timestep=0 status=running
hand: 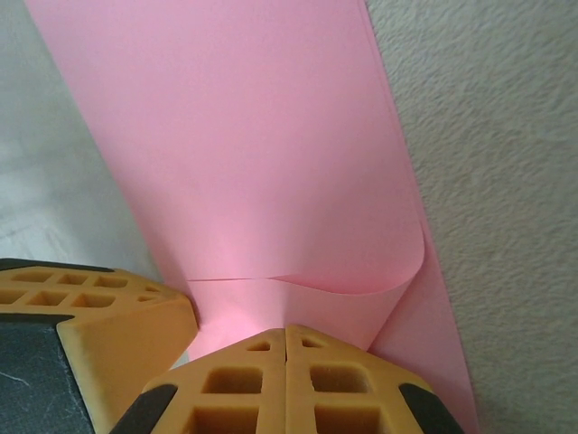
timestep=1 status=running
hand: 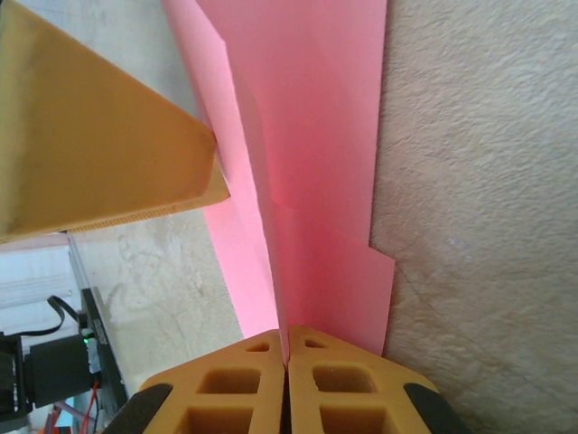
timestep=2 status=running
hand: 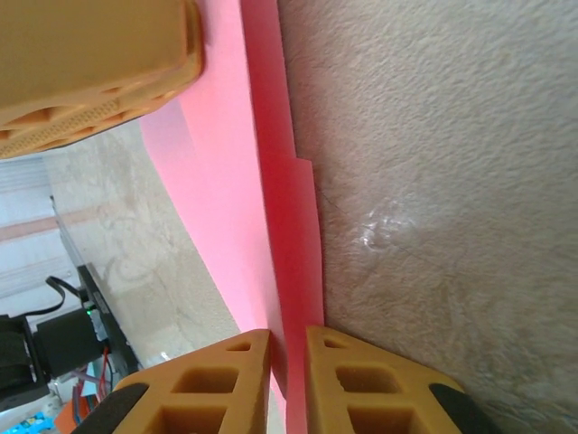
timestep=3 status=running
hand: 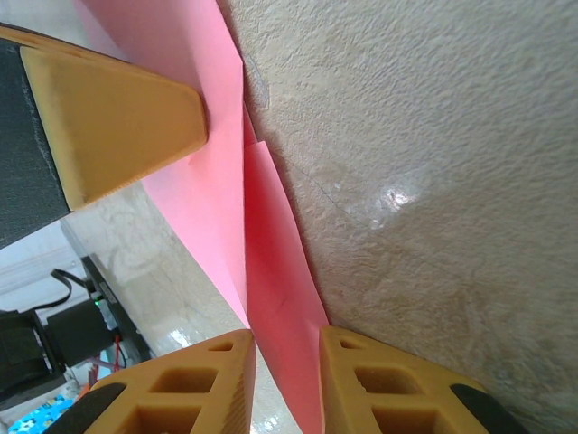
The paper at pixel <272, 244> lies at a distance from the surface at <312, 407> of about 5.4 cm.
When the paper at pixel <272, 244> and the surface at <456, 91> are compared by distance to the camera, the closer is the surface at <456, 91>.
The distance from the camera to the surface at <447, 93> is 5.0 cm.
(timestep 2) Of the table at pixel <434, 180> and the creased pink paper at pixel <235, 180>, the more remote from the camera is the creased pink paper.
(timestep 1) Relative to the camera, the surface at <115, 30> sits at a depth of 24.7 cm.
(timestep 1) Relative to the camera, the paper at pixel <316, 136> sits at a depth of 8.7 cm.
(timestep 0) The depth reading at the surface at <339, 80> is 5.7 cm.
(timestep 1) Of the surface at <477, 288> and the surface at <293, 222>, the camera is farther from the surface at <293, 222>.
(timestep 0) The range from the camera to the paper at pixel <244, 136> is 7.3 cm.
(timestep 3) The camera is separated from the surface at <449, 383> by 6.3 cm.
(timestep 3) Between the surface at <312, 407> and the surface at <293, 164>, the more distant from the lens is the surface at <312, 407>.
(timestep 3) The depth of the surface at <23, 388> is 33.3 cm.
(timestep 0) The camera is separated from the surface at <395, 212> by 5.9 cm.
